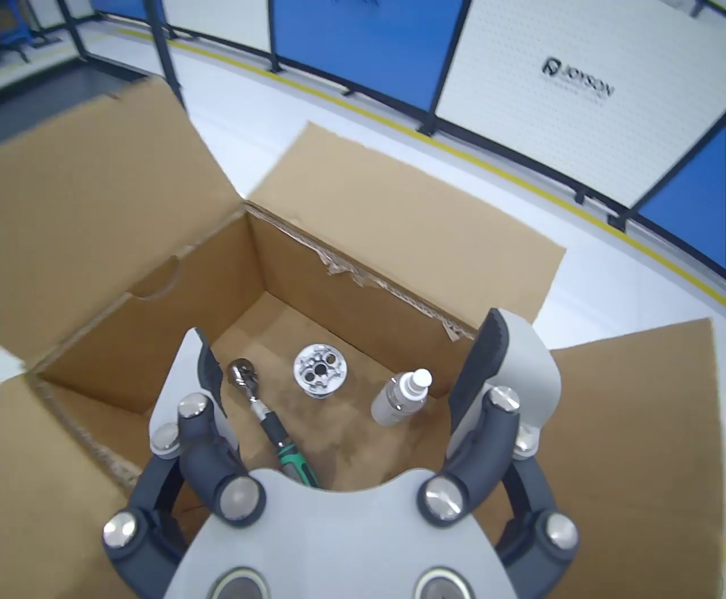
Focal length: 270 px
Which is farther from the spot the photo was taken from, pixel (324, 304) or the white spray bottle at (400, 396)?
pixel (324, 304)
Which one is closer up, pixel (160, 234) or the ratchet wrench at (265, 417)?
pixel (160, 234)
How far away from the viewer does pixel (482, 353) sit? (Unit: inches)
3.5 inches
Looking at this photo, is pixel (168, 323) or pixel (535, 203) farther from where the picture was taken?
pixel (535, 203)
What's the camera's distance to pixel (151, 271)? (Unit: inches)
9.0 inches
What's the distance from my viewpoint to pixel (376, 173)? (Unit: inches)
10.9 inches
